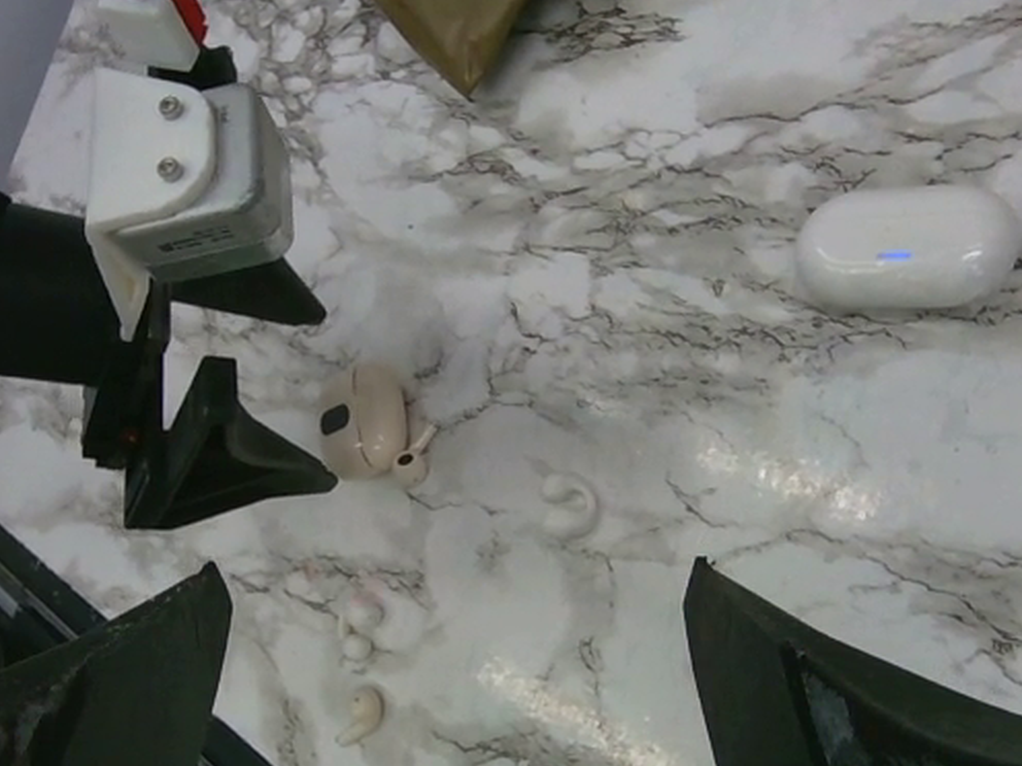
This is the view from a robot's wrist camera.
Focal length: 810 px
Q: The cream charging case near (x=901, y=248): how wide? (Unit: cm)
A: Roughly 3.8 centimetres
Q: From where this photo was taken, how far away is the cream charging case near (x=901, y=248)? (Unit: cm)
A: Roughly 25.9 centimetres
